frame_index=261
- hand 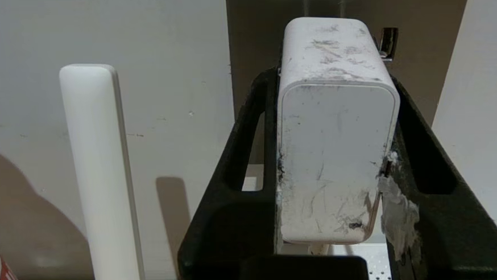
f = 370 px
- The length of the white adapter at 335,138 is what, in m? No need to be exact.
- 0.07 m
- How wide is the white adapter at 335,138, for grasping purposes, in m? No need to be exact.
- 0.03 m
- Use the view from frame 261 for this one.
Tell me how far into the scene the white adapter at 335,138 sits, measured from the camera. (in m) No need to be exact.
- 0.09 m
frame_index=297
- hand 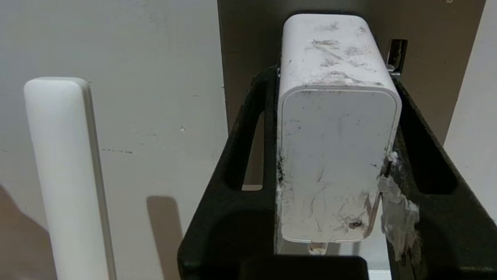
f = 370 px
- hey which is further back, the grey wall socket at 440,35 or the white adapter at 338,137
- The grey wall socket
